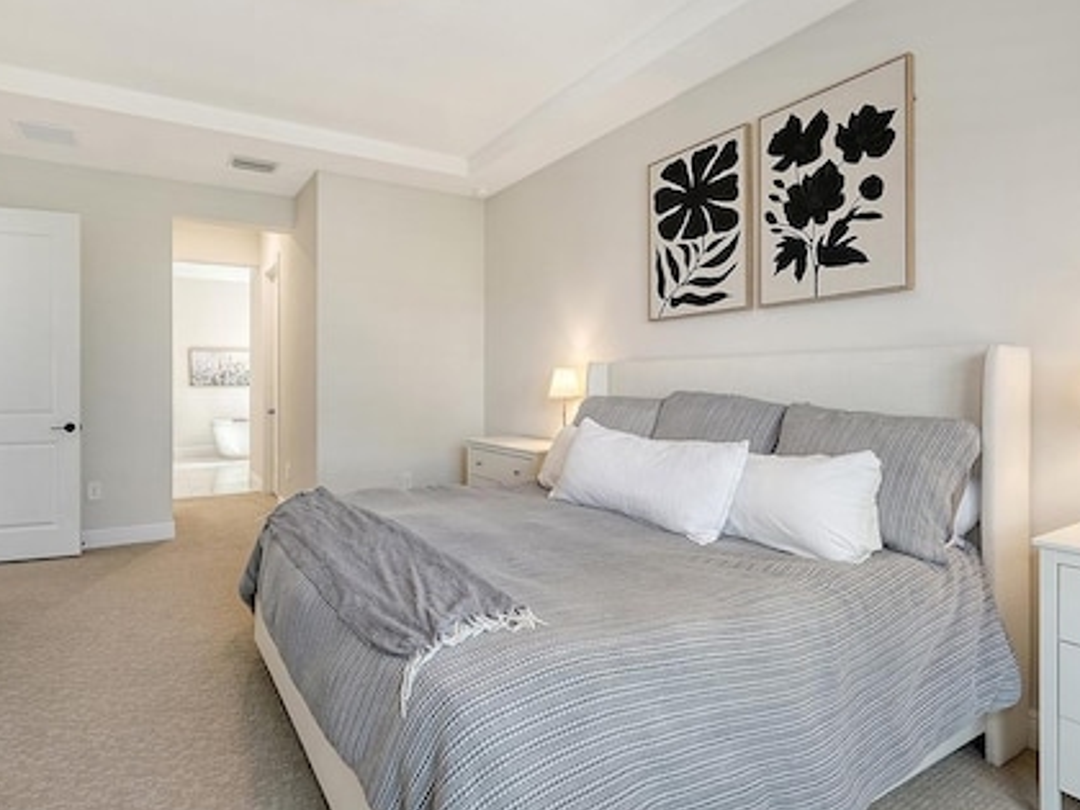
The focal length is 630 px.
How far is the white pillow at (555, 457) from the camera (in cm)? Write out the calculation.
Edges: (572, 424), (546, 490)
Real size ≈ 34.7 cm
Size in the image = √((572 - 546)² + (490 - 424)²) = 71 px
Distance = focal length × real size / size in the image = 630 × 34.7 / 71 = 307.9 cm
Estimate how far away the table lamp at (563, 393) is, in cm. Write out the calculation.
Edges: (560, 366), (568, 425)
Real size ≈ 35.9 cm
Size in the image = √((568 - 560)² + (425 - 366)²) = 60 px
Distance = focal length × real size / size in the image = 630 × 35.9 / 60 = 376.9 cm
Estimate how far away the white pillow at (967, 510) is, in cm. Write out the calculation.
Edges: (972, 478), (961, 540)
Real size ≈ 20.1 cm
Size in the image = √((972 - 961)² + (540 - 478)²) = 63 px
Distance = focal length × real size / size in the image = 630 × 20.1 / 63 = 201.0 cm
